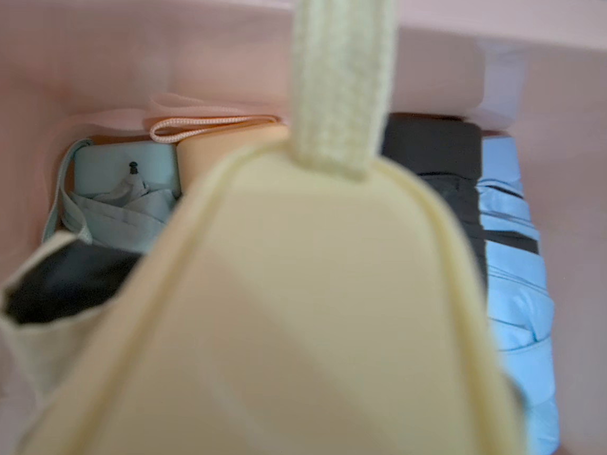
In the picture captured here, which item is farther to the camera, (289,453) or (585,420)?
(585,420)

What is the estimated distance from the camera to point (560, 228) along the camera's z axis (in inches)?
8.44

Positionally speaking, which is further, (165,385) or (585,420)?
(585,420)

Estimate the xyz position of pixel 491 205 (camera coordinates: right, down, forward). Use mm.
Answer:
(86, -11, 197)

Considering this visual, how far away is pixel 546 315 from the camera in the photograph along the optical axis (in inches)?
8.22

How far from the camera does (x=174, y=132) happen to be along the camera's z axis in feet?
0.470

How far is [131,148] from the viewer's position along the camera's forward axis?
141 millimetres

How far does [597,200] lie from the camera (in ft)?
0.660

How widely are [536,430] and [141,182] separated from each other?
22.1 cm

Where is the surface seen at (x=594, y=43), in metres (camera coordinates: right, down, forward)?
(0.061, -0.038, 0.092)

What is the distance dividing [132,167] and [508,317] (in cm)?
18.8

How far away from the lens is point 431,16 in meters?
0.070

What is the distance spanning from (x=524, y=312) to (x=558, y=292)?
0.029 meters

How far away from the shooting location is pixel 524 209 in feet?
0.682

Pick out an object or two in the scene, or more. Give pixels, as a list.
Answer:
- pale yellow handle (343,35)

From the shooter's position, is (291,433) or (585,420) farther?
(585,420)

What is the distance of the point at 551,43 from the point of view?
8.7 cm

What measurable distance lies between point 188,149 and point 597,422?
0.747 feet
